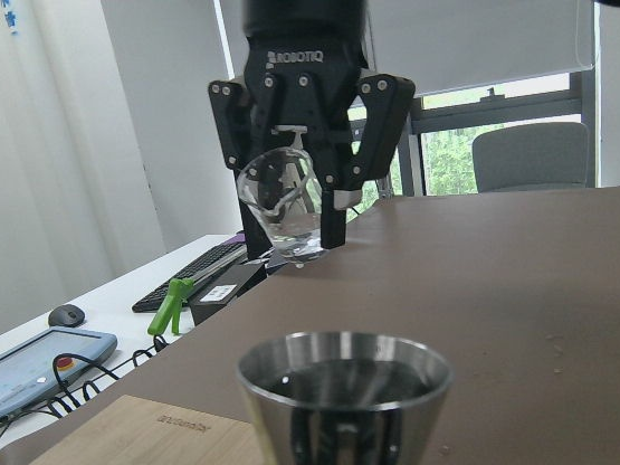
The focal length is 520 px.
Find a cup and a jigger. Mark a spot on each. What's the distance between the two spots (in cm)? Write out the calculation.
Cup: pixel (278, 187), depth ≈ 36.3 cm
Jigger: pixel (370, 382), depth ≈ 12.9 cm
Offset across the image ≈ 9.2 cm
Depth offset = 36.3 − 12.9 = 23.4 cm
Distance = √(offset across the image² + depth offset²) = √(9.2² + 23.4²) = 25.1 cm
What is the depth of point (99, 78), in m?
2.263
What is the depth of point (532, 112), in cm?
246.1
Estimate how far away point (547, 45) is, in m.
2.150
